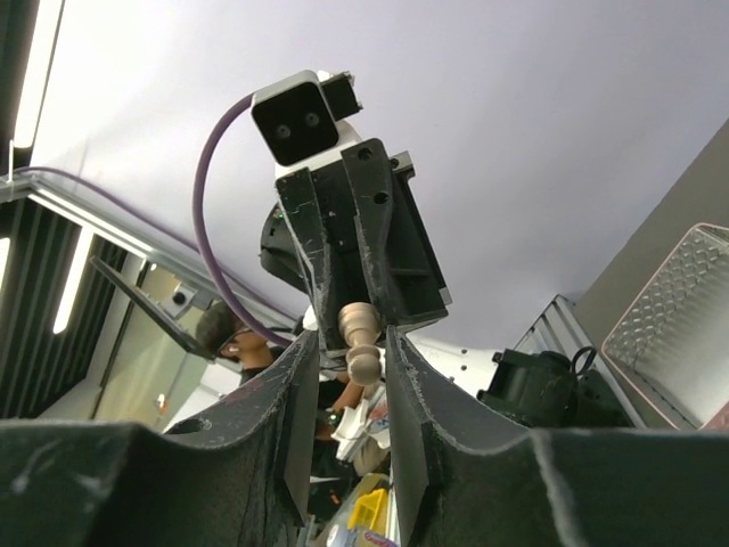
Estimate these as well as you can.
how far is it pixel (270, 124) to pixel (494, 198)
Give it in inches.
21.2 in
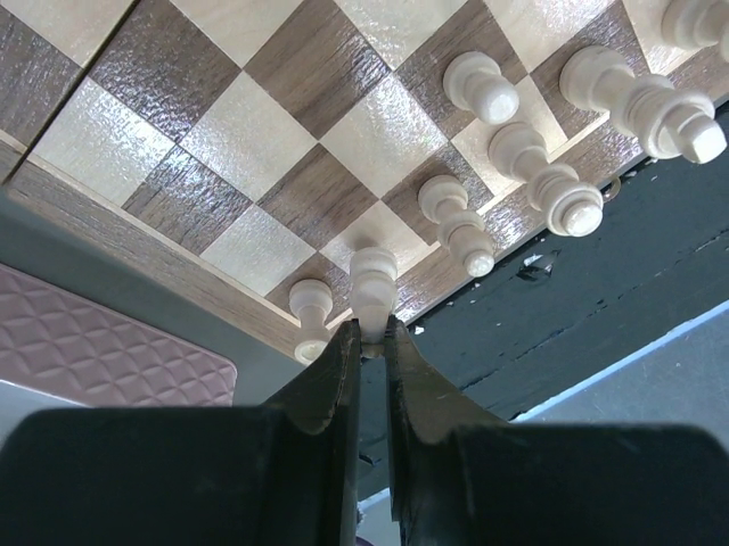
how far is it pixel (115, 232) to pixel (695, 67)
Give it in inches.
7.8 in
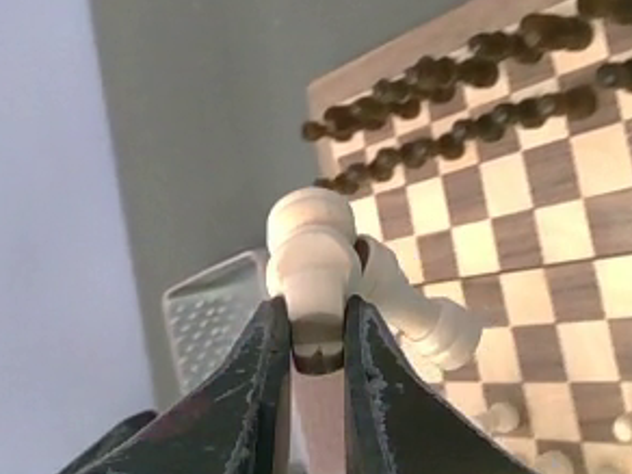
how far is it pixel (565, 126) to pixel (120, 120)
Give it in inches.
23.4 in
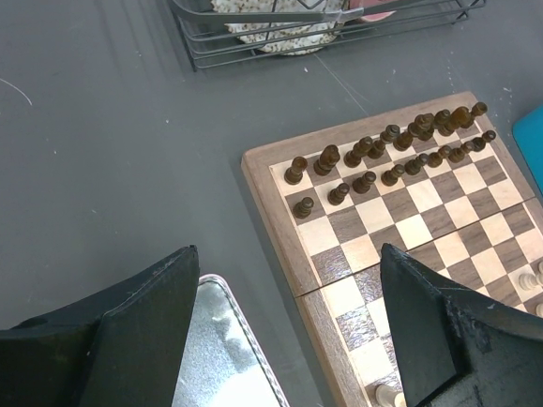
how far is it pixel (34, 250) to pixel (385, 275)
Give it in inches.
11.8 in
